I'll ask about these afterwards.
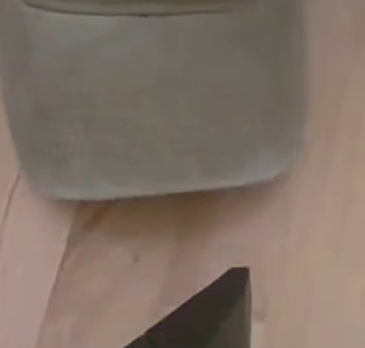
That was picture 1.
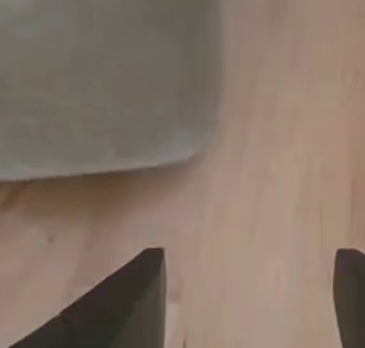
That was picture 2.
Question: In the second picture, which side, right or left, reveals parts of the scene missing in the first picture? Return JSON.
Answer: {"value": "right"}

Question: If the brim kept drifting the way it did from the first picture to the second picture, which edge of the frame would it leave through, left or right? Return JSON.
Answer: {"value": "left"}

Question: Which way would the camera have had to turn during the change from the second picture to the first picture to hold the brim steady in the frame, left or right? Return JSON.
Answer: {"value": "right"}

